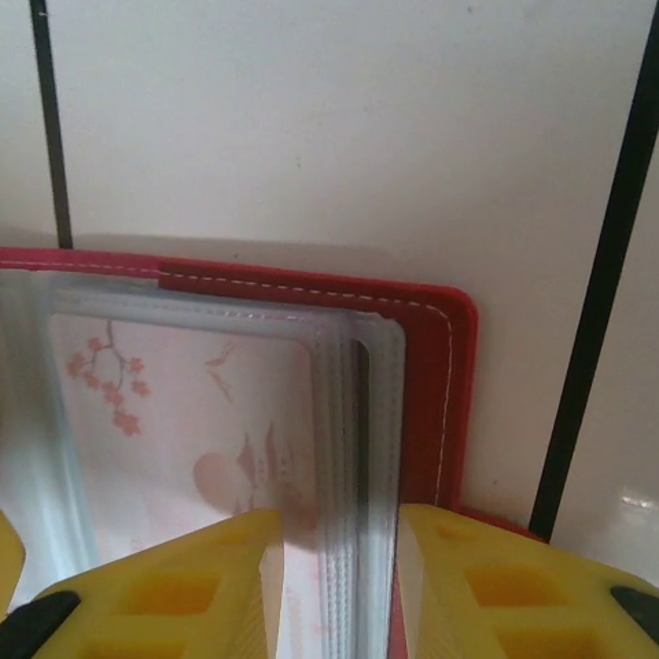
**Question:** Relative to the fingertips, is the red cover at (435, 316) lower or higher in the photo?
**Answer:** higher

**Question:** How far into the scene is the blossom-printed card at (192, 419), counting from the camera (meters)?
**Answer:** 0.099 m

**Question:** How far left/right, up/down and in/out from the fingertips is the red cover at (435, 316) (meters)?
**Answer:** right 0.015 m, then up 0.036 m, then forward 0.011 m

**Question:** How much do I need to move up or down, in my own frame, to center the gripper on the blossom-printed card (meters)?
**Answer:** up 0.015 m

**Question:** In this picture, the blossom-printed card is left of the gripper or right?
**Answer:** left

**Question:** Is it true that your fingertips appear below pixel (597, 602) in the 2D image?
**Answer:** no

